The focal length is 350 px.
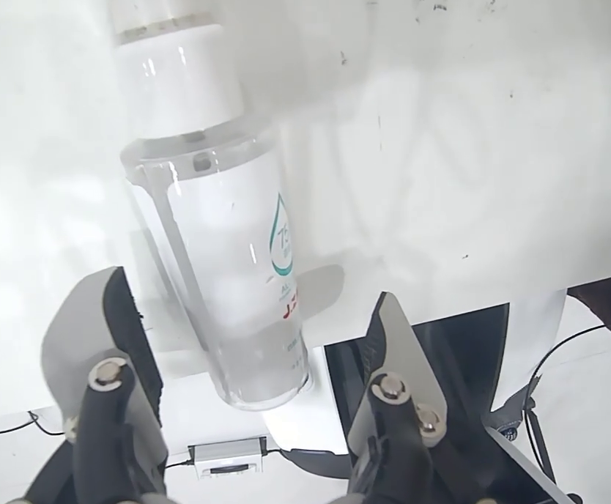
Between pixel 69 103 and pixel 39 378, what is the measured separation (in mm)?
122

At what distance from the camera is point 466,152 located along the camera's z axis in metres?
0.13

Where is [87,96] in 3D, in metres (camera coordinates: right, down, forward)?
(-0.061, -0.045, 0.096)

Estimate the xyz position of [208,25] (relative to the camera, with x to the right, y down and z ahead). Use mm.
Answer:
(-20, -47, 75)

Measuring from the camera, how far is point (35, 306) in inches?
4.81

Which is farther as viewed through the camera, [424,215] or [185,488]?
[185,488]

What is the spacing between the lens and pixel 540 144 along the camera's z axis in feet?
0.45

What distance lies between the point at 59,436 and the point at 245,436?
2.023 ft

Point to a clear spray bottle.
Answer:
(222, 250)

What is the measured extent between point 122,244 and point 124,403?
0.216 feet

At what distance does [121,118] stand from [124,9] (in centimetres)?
3.7

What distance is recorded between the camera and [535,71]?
0.12 metres

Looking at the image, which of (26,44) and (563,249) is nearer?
(26,44)

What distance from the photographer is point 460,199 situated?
0.14 meters

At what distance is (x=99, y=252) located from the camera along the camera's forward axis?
11.8 centimetres

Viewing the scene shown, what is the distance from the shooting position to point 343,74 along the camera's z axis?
0.363 ft

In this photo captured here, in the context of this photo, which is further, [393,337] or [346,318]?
[346,318]

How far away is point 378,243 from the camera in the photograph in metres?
0.14
